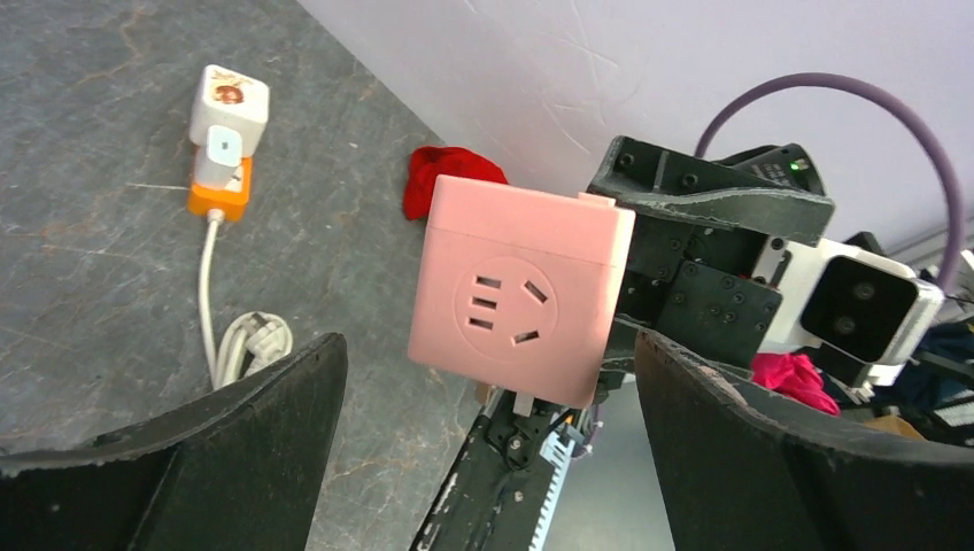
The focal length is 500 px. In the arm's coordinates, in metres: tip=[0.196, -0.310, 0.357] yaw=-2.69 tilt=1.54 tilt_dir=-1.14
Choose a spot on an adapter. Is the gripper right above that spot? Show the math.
Adapter: at (525, 249)
Spot straight below the gripper: (488, 338)
Offset right in the picture ≈ -0.004 m
Offset up in the picture ≈ 0.015 m
Picture right, in the arm's axes = (cos(yaw), sin(yaw)) = (cos(-2.69), sin(-2.69)) = (-0.900, -0.436)
Picture up, in the arm's axes = (-sin(yaw), cos(yaw)) = (0.436, -0.900)
Move = offset right · picture right + offset up · picture up = -0.004 · (-0.900, -0.436) + 0.015 · (0.436, -0.900) = (0.010, -0.012) m
Target = tip + move = (0.196, -0.310) + (0.010, -0.012) = (0.206, -0.322) m
Length of the move = √(0.010² + (-0.012)²) = 0.016 m
Lined up (within 0.02 m)? 0.016 < 0.02, so yes
